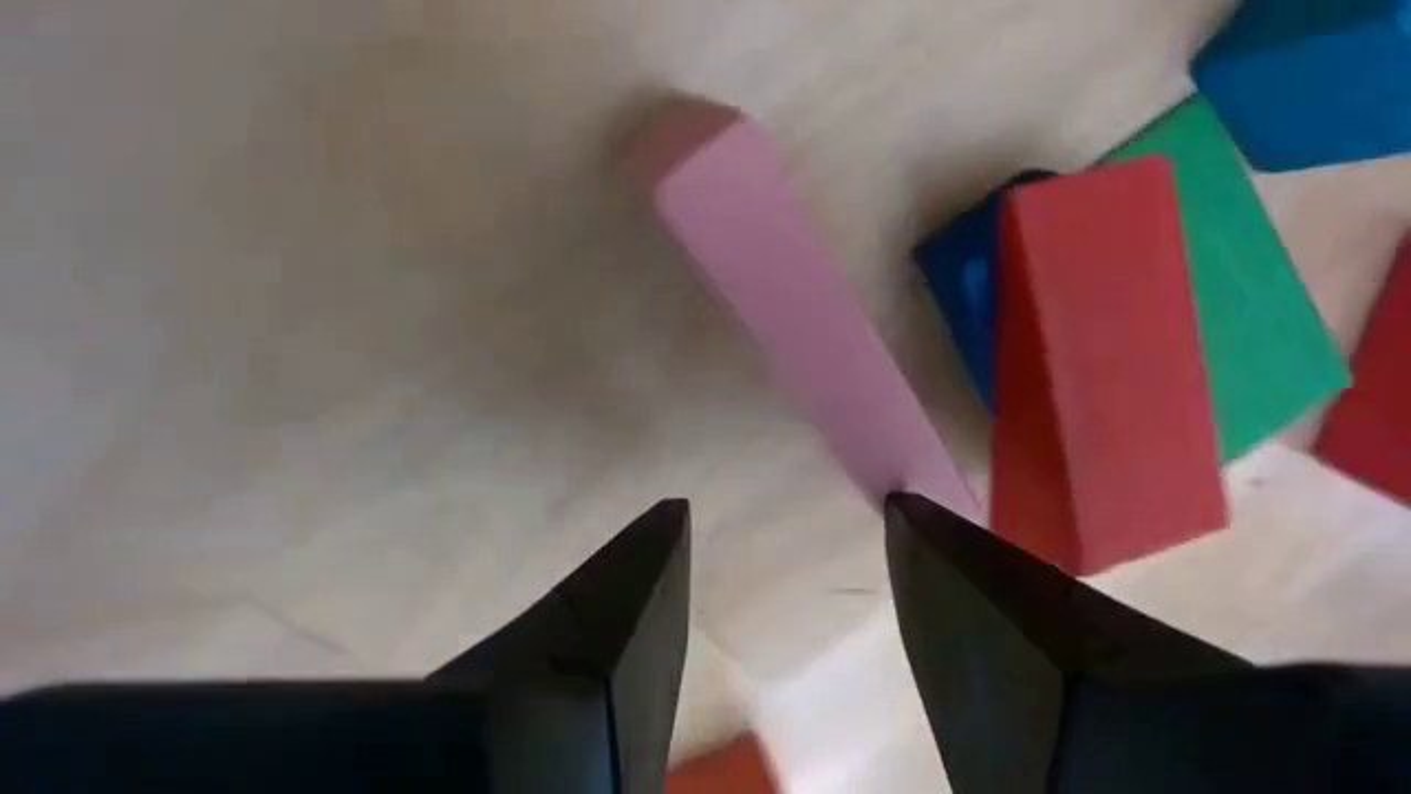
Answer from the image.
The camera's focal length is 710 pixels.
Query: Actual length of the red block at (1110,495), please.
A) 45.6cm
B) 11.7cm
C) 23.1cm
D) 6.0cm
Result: D)
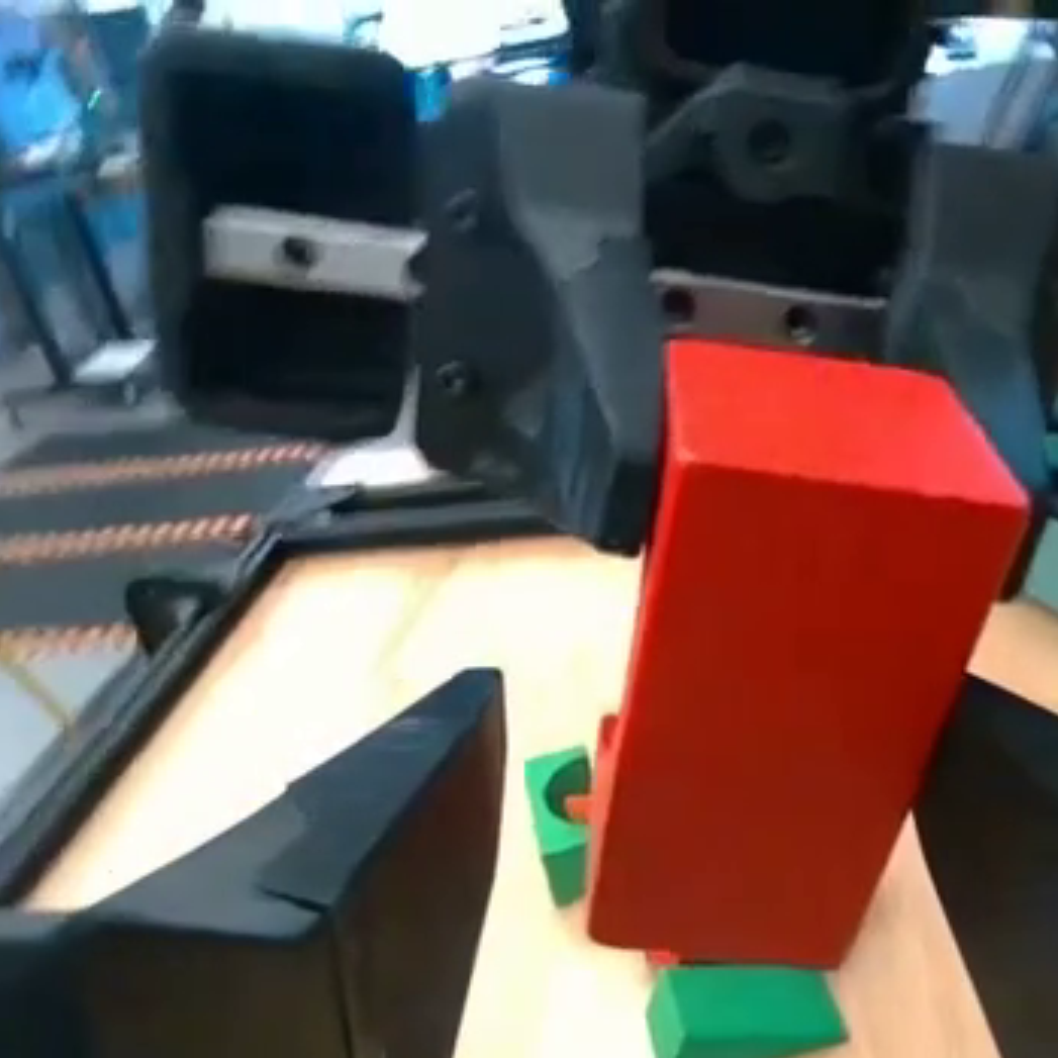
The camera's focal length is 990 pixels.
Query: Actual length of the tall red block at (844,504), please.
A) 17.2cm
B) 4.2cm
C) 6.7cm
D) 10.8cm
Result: C)
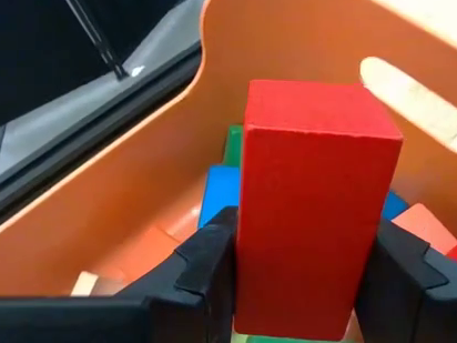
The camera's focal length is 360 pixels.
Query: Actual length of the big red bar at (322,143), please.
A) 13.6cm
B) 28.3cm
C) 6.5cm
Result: C)
